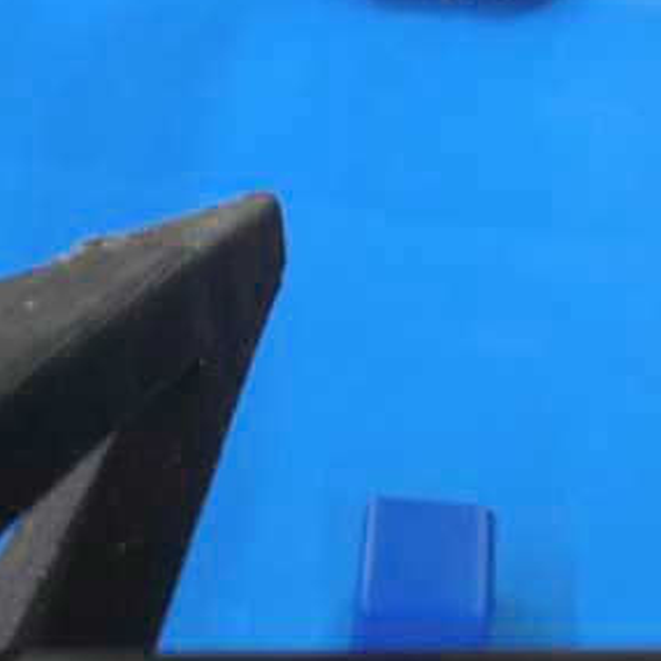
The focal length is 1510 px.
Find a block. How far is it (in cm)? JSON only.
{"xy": [425, 567], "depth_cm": 41.7}
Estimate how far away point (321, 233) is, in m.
0.589
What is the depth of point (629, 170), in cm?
65.6
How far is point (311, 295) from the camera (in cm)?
55.9
